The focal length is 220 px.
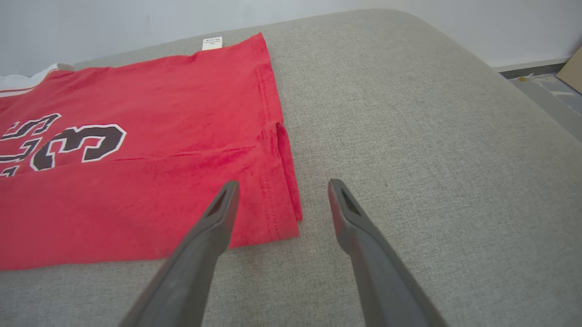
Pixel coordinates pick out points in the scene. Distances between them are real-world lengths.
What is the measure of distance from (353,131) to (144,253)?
0.607 ft

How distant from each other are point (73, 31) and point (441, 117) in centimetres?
68.2

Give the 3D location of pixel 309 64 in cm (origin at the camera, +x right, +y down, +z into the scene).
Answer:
(2.1, -13.1, 25.1)

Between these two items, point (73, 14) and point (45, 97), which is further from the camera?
point (73, 14)

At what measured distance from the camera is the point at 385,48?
0.270 meters

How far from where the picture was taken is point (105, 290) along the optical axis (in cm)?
13.9

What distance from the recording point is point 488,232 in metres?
0.146

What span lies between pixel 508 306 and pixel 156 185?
24.8 cm

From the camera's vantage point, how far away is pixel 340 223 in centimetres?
9.0

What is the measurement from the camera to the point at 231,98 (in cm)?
21.9

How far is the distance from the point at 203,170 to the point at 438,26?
0.699 m

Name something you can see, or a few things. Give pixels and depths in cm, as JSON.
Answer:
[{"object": "garment", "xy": [137, 158], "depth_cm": 18.1}]

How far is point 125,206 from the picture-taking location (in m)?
0.160

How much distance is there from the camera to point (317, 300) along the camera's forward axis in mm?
133

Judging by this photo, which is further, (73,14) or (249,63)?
(73,14)

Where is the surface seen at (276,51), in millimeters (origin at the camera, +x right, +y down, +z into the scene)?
(-19, -160, 275)

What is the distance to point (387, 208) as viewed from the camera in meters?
0.157

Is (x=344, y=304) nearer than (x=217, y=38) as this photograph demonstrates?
Yes
